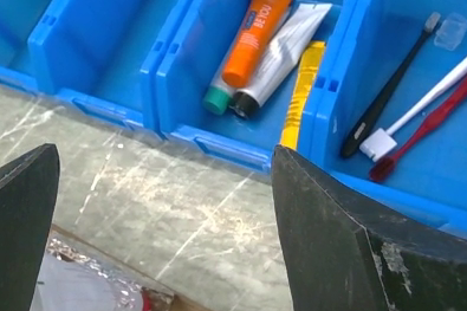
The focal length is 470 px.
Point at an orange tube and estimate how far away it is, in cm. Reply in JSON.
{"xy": [271, 1], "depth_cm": 53.8}
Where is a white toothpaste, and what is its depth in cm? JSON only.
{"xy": [284, 51], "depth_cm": 50.9}
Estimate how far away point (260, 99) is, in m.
0.490
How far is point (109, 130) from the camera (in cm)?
56.2
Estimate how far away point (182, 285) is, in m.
0.453
